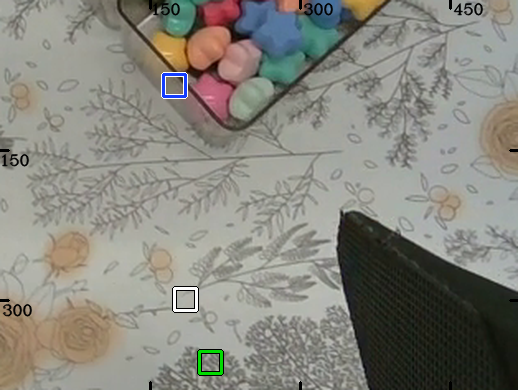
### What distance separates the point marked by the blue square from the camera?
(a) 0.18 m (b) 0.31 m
b

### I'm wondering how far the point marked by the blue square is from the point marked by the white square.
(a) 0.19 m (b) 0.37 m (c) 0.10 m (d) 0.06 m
c

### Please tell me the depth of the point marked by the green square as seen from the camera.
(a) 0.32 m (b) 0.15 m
a

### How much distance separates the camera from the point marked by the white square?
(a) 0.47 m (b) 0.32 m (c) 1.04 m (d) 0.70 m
b

